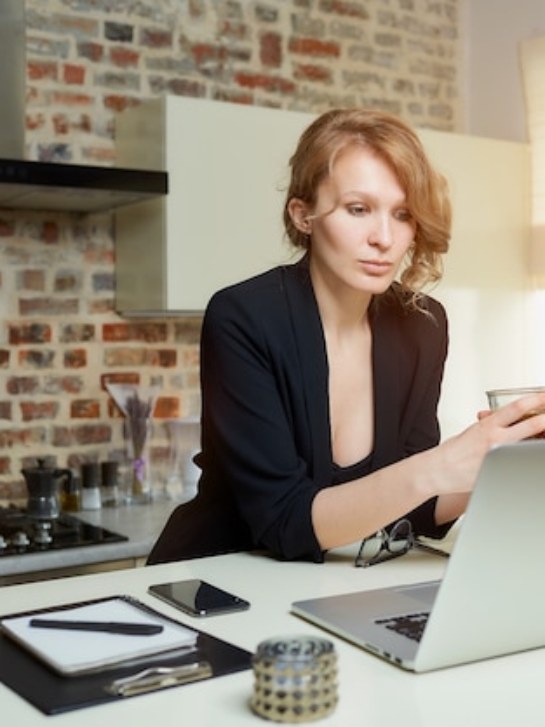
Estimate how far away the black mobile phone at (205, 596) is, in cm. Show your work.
Edges: (148, 588), (249, 606)
True span parallel to the image plane ≈ 13.3 cm
Span in pixels = sqrt((249 - 148)^2 + (606 - 588)^2) = 103 px
Focal length ≈ 1080 px
Distance from the camera = focal length * true span / span in pixels = 1080 * 13.3 / 103 = 139.5 cm
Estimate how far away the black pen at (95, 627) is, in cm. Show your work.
Edges: (28, 623), (163, 630)
True span parallel to the image plane ≈ 15.3 cm
Span in pixels = sqrt((163 - 28)^2 + (630 - 623)^2) = 135 px
Distance from the camera = focal length * true span / span in pixels = 1080 * 15.3 / 135 = 122.4 cm
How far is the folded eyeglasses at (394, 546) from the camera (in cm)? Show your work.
Edges: (355, 566), (422, 537)
True span parallel to the image plane ≈ 11.6 cm
Span in pixels = sqrt((422 - 355)^2 + (566 - 537)^2) = 73 px
Distance from the camera = focal length * true span / span in pixels = 1080 * 11.6 / 73 = 171.6 cm
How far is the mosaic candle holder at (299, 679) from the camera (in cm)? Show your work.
Edges: (252, 683), (339, 683)
True span parallel to the image plane ≈ 7.9 cm
Span in pixels = 339 - 252 = 87 px
Distance from the camera = focal length * true span / span in pixels = 1080 * 7.9 / 87 = 98.1 cm
